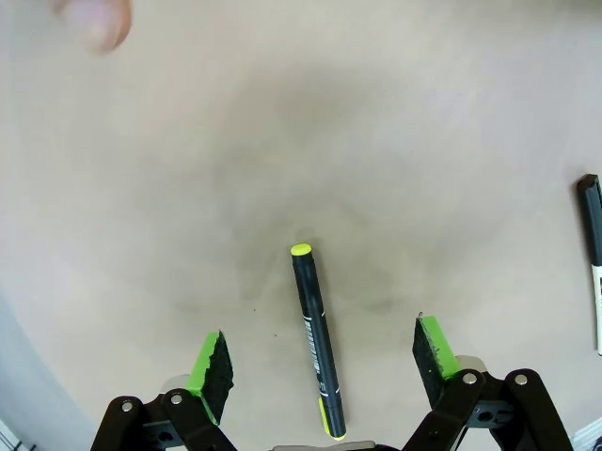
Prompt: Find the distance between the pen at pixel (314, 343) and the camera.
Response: 16.2 cm or so.

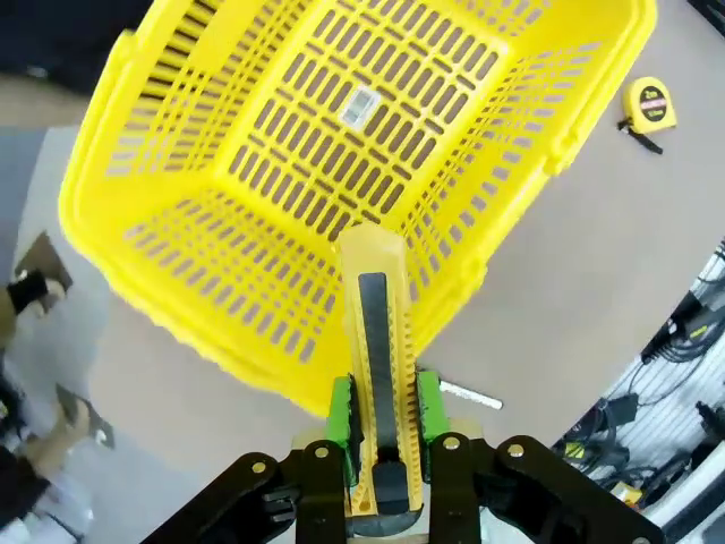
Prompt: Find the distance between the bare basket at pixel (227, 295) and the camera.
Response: 28.8 cm or so.

